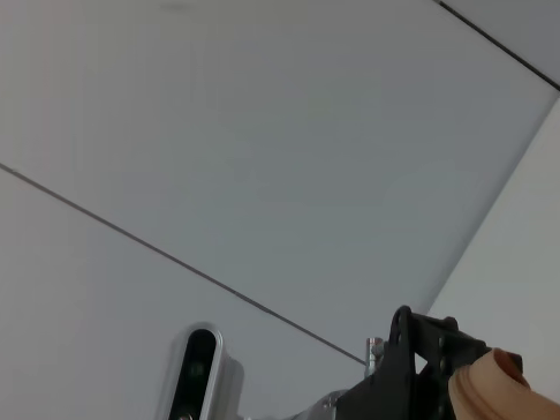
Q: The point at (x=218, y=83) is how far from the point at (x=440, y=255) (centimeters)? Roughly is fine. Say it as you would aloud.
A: Thirty-two centimetres
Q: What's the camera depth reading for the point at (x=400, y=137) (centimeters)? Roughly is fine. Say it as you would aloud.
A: Seventy-nine centimetres
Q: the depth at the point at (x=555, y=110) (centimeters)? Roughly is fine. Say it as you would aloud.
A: Eighty centimetres
